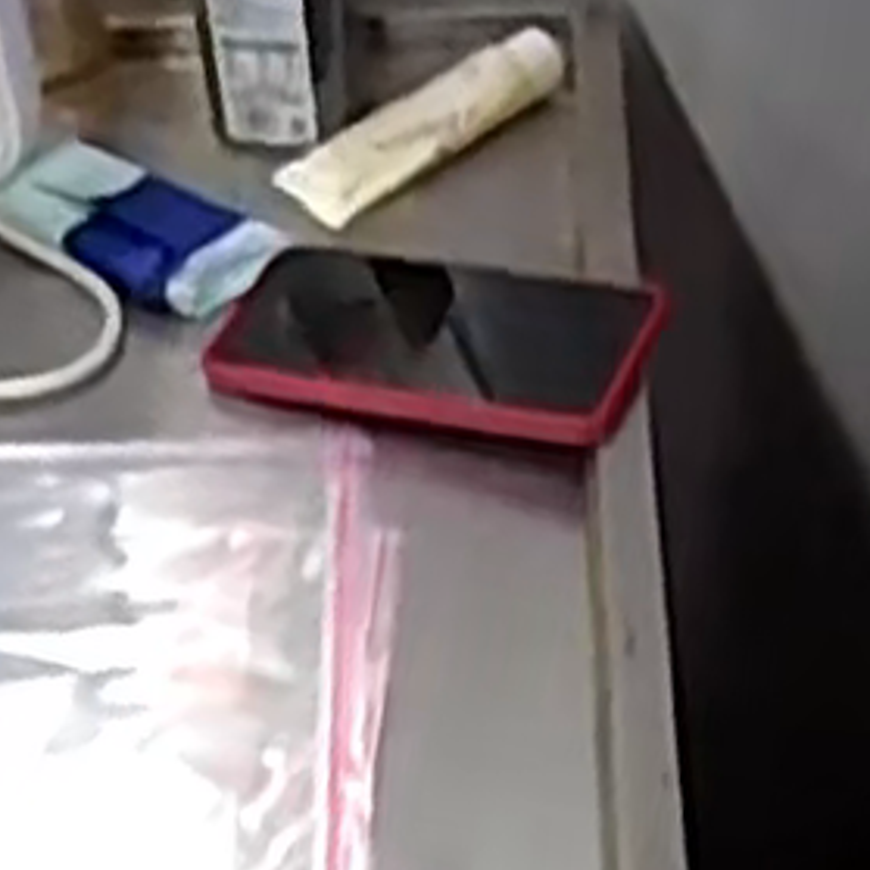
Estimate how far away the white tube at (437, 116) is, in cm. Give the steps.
Edge pixels: (299, 205), (563, 47)
Real span ≈ 12.9 cm
Apparent span = √((563 − 299)² + (205 − 47)²) = 308 px
Focal length ≈ 2260 px
Distance = focal length × real span ÷ apparent span = 2260 × 12.9 ÷ 308 = 94.7 cm
